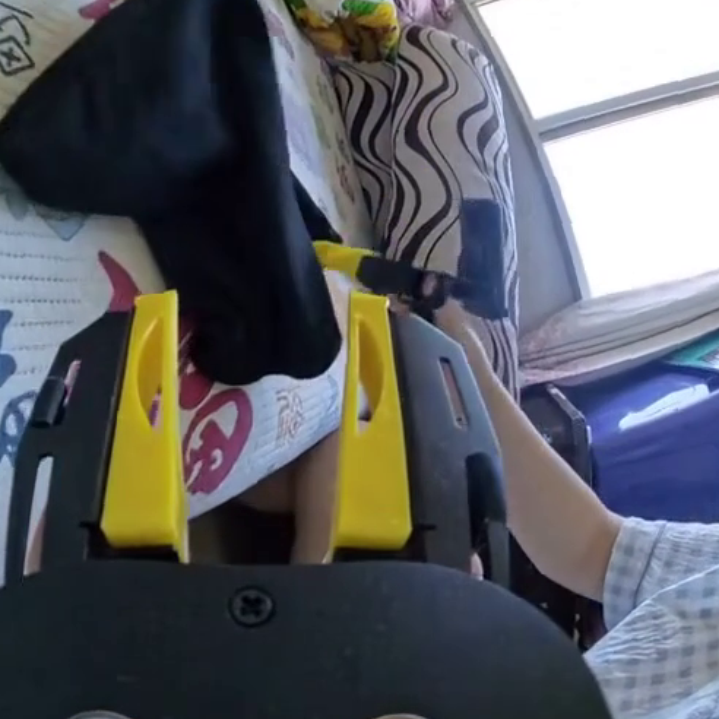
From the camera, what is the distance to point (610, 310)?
4.527 feet

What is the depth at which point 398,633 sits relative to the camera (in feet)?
0.173

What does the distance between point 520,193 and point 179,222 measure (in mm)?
1683

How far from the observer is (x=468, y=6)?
5.109 ft

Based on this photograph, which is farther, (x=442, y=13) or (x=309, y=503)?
(x=442, y=13)

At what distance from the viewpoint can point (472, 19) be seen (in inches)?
61.09

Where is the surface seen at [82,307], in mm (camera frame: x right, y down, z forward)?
(-218, -35, 273)

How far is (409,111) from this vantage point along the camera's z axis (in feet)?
3.522

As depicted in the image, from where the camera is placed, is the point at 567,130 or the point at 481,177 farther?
the point at 567,130

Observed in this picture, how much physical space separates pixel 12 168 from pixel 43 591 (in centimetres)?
29.8

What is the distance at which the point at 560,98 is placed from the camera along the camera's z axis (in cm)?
169.3

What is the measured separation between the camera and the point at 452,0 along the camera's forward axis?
1415 mm

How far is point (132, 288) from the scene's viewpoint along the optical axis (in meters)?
0.327

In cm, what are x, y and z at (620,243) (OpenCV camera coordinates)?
(128.1, -48.6, 174.3)

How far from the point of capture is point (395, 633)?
0.173ft

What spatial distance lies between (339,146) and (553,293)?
3.652 feet

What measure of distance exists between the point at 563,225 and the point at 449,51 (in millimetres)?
919

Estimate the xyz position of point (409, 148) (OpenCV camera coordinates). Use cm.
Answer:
(16.3, -58.2, 106.0)

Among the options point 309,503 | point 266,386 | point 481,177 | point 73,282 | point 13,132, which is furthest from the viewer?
point 481,177

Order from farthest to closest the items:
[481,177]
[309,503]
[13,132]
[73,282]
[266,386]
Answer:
[481,177] → [309,503] → [266,386] → [73,282] → [13,132]

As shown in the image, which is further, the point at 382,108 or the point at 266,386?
the point at 382,108

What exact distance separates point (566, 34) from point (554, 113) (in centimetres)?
51.6

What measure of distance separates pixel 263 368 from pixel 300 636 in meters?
0.359
